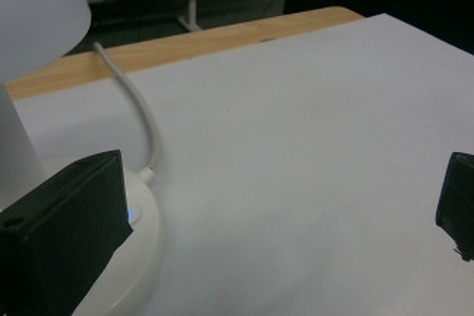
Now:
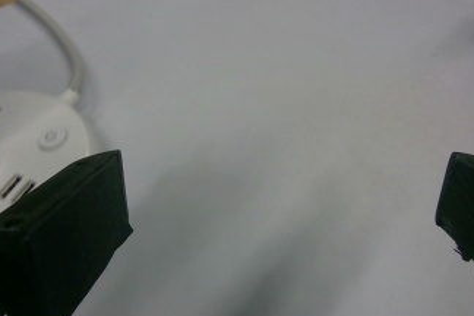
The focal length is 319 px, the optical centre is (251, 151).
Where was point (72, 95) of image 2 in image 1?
[149, 174]
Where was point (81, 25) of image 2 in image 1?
[165, 107]
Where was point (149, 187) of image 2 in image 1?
[202, 283]
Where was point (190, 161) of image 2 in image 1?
[246, 263]
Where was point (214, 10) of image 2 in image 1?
[284, 116]
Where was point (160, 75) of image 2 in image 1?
[228, 167]
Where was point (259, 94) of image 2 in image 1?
[320, 206]
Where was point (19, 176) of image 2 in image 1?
hidden
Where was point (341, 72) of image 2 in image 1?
[402, 199]
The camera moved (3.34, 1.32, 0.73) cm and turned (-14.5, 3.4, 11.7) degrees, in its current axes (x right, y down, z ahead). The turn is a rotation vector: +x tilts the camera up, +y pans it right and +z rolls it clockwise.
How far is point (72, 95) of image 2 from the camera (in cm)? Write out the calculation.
Match in image 1: (149, 174)
Lens distortion: small
Corrected for the turn = (149, 174) rotated by (14.5, -3.4, -11.7) degrees = (126, 116)
Parallax in x = 126 - 72 = 54 px
Pixels from centre = 126 - 251 = -125 px
Depth = (focal length · move right - pixels from centre · move ahead) / parallax = (319 · 3.34 - (-125) · 0.73) / 54 = (1065.46 - (-91.25)) / 54 = 1156.71 / 54 = 21.4 cm
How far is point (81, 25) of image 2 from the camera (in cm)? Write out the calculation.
Match in image 1: (165, 107)
Lens distortion: small
Corrected for the turn = (165, 107) rotated by (14.5, -3.4, -11.7) degrees = (122, 41)
Parallax in x = 122 - 81 = 41 px
Pixels from centre = 122 - 251 = -129 px
Depth = (focal length · move right - pixels from centre · move ahead) / parallax = (319 · 3.34 - (-129) · 0.73) / 41 = (1065.46 - (-94.17)) / 41 = 1159.63 / 41 = 28.3 cm
